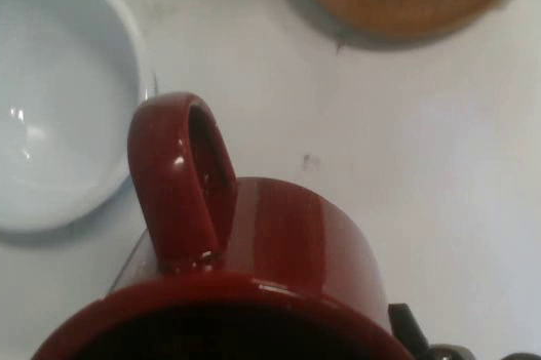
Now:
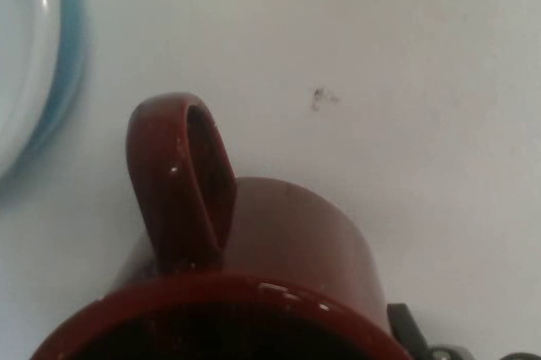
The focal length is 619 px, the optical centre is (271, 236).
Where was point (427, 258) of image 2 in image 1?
[377, 263]
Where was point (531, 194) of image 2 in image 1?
[442, 219]
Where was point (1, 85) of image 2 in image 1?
[94, 148]
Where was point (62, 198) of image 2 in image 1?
[128, 225]
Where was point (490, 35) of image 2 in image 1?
[411, 119]
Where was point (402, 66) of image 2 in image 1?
[357, 137]
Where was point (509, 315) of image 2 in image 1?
[434, 303]
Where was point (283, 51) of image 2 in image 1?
[281, 128]
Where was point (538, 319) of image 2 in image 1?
[453, 305]
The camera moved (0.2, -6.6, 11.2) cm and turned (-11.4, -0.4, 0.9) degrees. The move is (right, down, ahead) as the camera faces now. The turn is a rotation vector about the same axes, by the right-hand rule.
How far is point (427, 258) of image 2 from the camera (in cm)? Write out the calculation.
In image 1: (377, 263)
Lens distortion: small
With the camera's turn undone = (377, 263) rotated by (11.4, 0.4, -0.9) degrees = (382, 137)
Disparity in y = 137 - 258 = -121 px
Pixels from centre = 137 - 236 = -99 px
Depth = (focal length × move down - pixels from centre × move ahead) / disparity = (619 × (-6.6) - (-99) × 11.2) / (-121) = (-4085.4 - (-1108.8)) / (-121) = -2976.6 / (-121) = 24.6 cm
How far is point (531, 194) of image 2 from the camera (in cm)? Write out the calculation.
In image 1: (442, 219)
Lens distortion: small
With the camera's turn undone = (442, 219) rotated by (11.4, 0.4, -0.9) degrees = (450, 90)
Disparity in y = 90 - 194 = -104 px
Pixels from centre = 90 - 236 = -146 px
Depth = (focal length × move down - pixels from centre × move ahead) / disparity = (619 × (-6.6) - (-146) × 11.2) / (-104) = (-4085.4 - (-1635.2)) / (-104) = -2450.2 / (-104) = 23.6 cm
